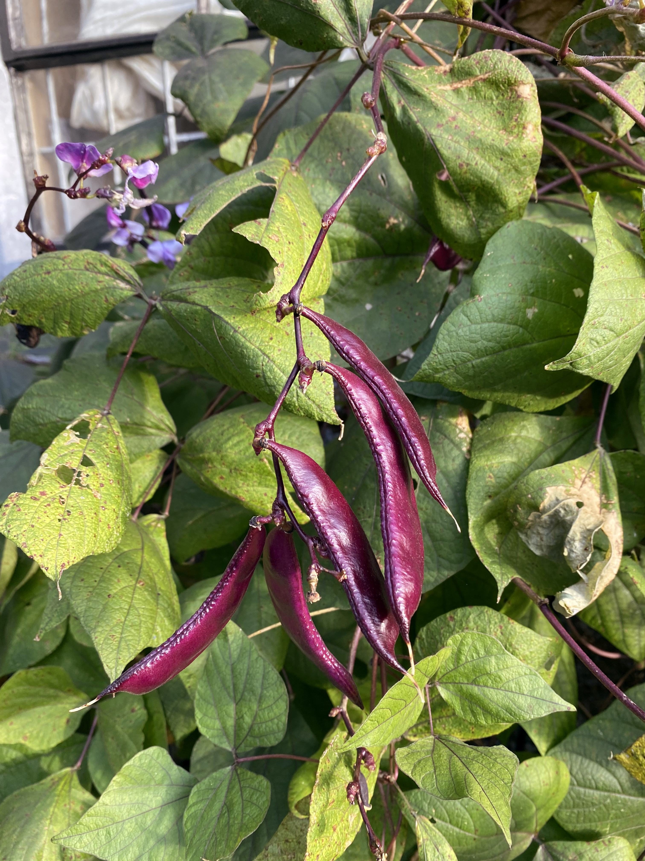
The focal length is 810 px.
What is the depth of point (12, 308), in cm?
29.9
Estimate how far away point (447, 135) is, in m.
0.28
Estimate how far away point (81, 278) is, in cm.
30.1
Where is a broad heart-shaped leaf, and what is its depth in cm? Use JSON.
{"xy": [370, 237], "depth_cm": 32.4}
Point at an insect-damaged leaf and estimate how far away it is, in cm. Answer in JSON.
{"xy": [466, 142], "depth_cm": 27.7}
